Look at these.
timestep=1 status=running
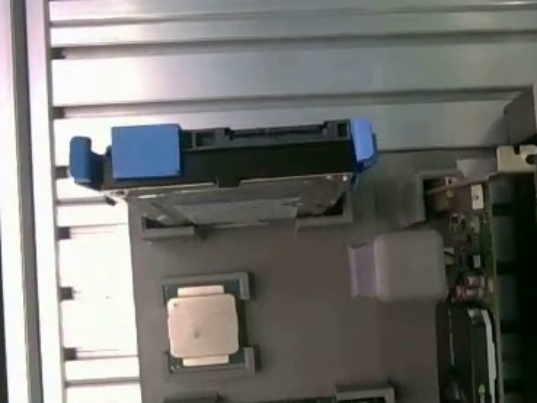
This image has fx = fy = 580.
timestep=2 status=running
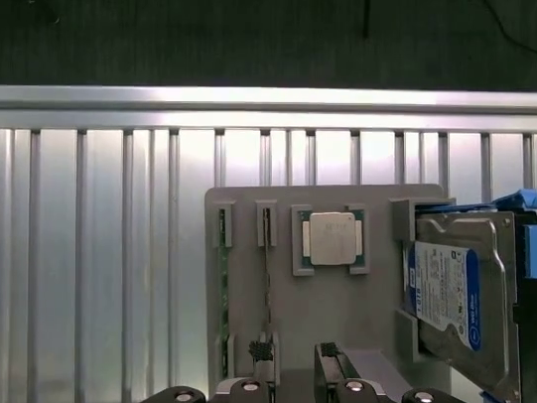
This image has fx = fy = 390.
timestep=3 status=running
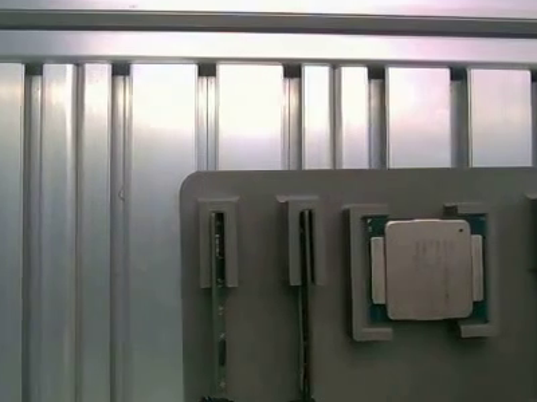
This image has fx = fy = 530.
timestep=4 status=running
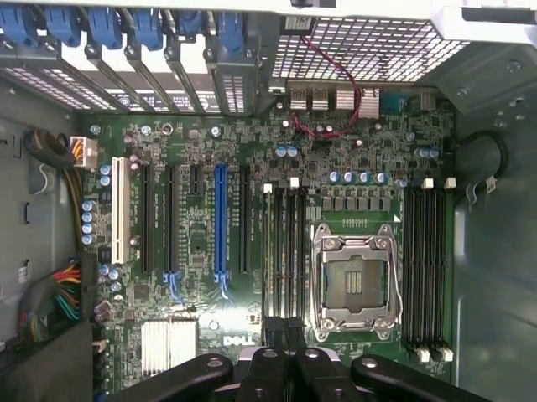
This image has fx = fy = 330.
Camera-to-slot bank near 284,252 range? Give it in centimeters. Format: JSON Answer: {"answer_cm": 28.5}
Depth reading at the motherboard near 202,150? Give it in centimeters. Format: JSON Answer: {"answer_cm": 28.2}
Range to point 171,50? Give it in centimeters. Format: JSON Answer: {"answer_cm": 17.3}
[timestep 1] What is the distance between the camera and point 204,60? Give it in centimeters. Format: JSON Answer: {"answer_cm": 40.0}
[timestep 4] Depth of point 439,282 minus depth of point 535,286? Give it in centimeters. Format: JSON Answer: {"answer_cm": 7.6}
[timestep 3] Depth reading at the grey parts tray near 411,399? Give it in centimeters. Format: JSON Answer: {"answer_cm": 23.8}
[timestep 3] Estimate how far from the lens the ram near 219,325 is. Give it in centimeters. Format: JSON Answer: {"answer_cm": 21.4}
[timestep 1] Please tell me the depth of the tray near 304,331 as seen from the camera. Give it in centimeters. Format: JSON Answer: {"answer_cm": 36.5}
